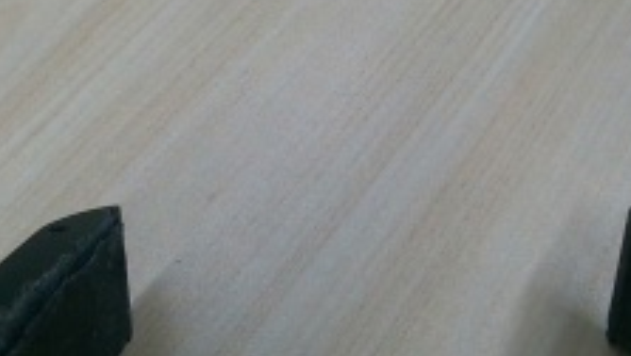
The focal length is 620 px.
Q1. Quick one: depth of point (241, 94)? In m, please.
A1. 0.130 m

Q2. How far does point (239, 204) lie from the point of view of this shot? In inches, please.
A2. 4.6 in

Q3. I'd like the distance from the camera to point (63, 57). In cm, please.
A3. 13.5 cm

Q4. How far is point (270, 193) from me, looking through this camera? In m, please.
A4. 0.119 m

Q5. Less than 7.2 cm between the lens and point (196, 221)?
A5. no

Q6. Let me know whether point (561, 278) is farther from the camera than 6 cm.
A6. yes

